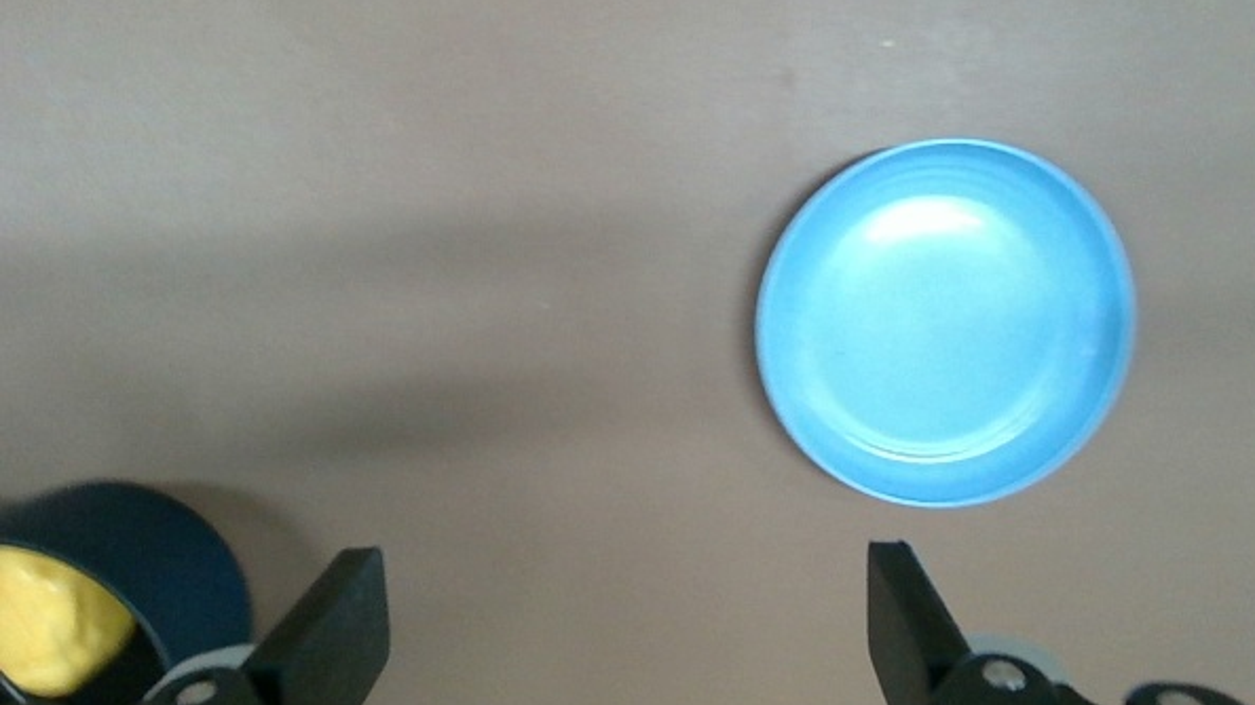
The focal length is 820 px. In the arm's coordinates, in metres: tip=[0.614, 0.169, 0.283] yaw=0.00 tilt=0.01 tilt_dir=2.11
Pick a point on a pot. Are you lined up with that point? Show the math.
Pot: at (117, 562)
Spot straight below the gripper: (658, 313)
Offset right in the picture: about -0.261 m
Offset up in the picture: about -0.107 m
Picture right, in the arm's axes = (cos(yaw), sin(yaw)) = (cos(0.00), sin(0.00)) = (1.000, 0.000)
Picture up, in the arm's axes = (-sin(yaw), cos(yaw)) = (0.000, 1.000)
Move = offset right * picture right + offset up * picture up = -0.261 * (1.000, 0.000) + (-0.107) * (0.000, 1.000) = (-0.261, -0.107) m
New position = tip + move = (0.614, 0.169) + (-0.261, -0.107) = (0.353, 0.062) m
Distance to move = sqrt((-0.261)^2 + (-0.107)^2) = 0.282 m
Lined up (within 0.02 m)? 0.282 >= 0.02, so no
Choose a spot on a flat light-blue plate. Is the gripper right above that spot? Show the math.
Flat light-blue plate: at (945, 324)
Spot straight below the gripper: (658, 313)
Offset right in the picture: about 0.155 m
Offset up in the picture: about -0.006 m
Picture right, in the arm's axes = (cos(yaw), sin(yaw)) = (cos(0.00), sin(0.00)) = (1.000, 0.000)
Picture up, in the arm's axes = (-sin(yaw), cos(yaw)) = (0.000, 1.000)
Move = offset right * picture right + offset up * picture up = 0.155 * (1.000, 0.000) + (-0.006) * (0.000, 1.000) = (0.155, -0.006) m
New position = tip + move = (0.614, 0.169) + (0.155, -0.006) = (0.769, 0.163) m
Distance to move = sqrt(0.155^2 + (-0.006)^2) = 0.155 m
Lined up (within 0.02 m)? 0.155 >= 0.02, so no
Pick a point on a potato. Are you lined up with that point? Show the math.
Potato: at (47, 625)
Spot straight below the gripper: (658, 313)
Offset right in the picture: about -0.306 m
Offset up in the picture: about -0.145 m
Picture right, in the arm's axes = (cos(yaw), sin(yaw)) = (cos(0.00), sin(0.00)) = (1.000, 0.000)
Picture up, in the arm's axes = (-sin(yaw), cos(yaw)) = (0.000, 1.000)
Move = offset right * picture right + offset up * picture up = -0.306 * (1.000, 0.000) + (-0.145) * (0.000, 1.000) = (-0.306, -0.145) m
New position = tip + move = (0.614, 0.169) + (-0.306, -0.145) = (0.308, 0.024) m
Distance to move = sqrt((-0.306)^2 + (-0.145)^2) = 0.339 m
Lined up (within 0.02 m)? 0.339 >= 0.02, so no
